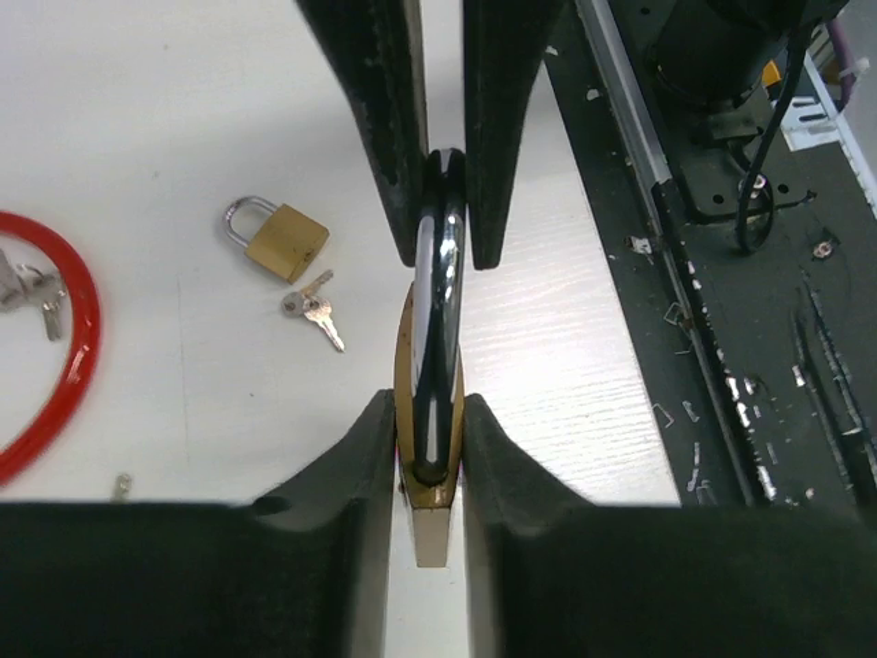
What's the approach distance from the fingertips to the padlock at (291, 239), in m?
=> 0.144 m.
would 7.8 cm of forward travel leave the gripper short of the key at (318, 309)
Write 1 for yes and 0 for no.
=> 1
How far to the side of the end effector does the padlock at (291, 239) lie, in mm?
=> 77 mm left.
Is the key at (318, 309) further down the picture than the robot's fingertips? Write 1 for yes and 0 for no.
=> 0.
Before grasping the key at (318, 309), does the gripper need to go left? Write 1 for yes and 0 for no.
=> 1
